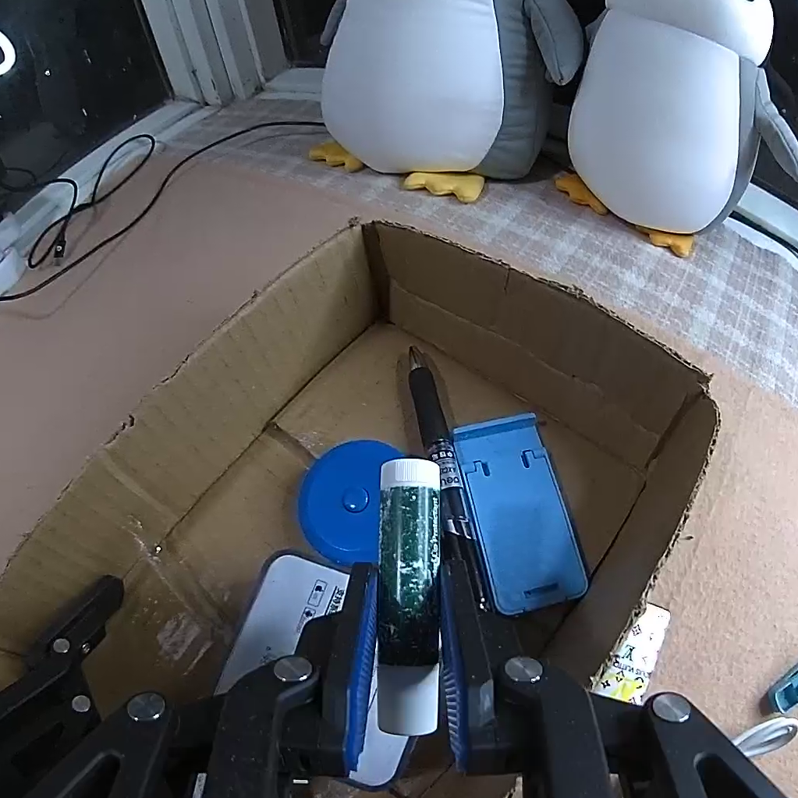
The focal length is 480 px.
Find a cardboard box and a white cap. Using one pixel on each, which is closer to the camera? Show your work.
Cardboard box: pixel (181, 508), depth ≈ 20.1 cm
White cap: pixel (411, 472), depth ≈ 12.0 cm
Depths: 12.0 < 20.1
Closer to the camera: white cap
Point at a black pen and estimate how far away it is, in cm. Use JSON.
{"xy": [433, 427], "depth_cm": 19.7}
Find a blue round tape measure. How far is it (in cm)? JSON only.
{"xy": [337, 504], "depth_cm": 18.3}
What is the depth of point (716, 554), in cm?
17.7
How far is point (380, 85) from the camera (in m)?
0.253
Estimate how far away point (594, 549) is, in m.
0.179
